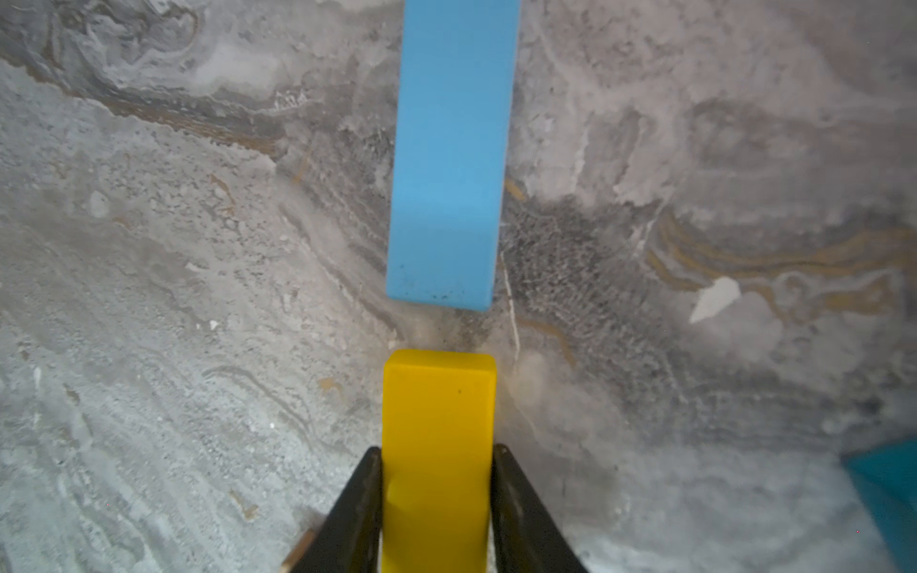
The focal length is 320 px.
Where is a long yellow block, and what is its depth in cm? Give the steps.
Pixel: (437, 387)
Edge pixels: (382, 460), (490, 464)
Size in the image = sqrt((490 - 382)^2 + (464 - 460)^2) = 108 px
Physical size: about 2.7 cm
Distance = focal length * physical size / size in the image = 320 * 2.7 / 108 = 8.0 cm
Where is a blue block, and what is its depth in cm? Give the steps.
Pixel: (460, 34)
Edge pixels: (395, 146), (505, 155)
Size in the image = sqrt((505 - 395)^2 + (155 - 146)^2) = 110 px
Physical size: about 2.8 cm
Distance = focal length * physical size / size in the image = 320 * 2.8 / 110 = 8.1 cm
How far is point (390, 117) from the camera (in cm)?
9.7
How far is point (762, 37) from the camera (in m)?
0.075
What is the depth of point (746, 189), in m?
0.077
